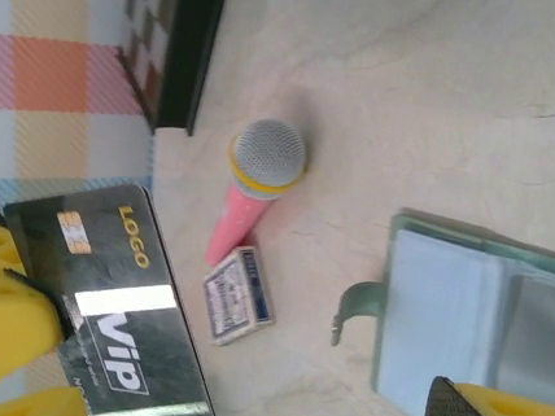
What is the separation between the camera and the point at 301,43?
0.35 metres

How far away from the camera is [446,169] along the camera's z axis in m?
0.25

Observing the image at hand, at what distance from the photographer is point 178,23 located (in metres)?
0.45

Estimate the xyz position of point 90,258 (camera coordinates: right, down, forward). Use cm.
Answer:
(-4.7, 1.3, 12.6)

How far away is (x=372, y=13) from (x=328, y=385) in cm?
23.5

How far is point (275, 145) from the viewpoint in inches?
12.87

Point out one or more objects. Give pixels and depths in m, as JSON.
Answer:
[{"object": "card holder", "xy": [516, 322], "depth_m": 0.210}]

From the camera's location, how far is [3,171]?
621 millimetres

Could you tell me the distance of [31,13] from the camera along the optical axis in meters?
0.59

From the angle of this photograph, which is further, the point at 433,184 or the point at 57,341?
the point at 433,184

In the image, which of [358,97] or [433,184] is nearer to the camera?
[433,184]

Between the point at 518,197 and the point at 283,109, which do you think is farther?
the point at 283,109

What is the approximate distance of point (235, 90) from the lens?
0.45m

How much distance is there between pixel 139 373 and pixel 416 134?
7.53 inches

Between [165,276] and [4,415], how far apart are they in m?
0.05

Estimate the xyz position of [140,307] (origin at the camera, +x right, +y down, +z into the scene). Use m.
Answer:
(-0.034, 0.025, 0.125)

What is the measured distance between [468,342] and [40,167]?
579mm

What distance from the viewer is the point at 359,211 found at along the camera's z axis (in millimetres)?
309
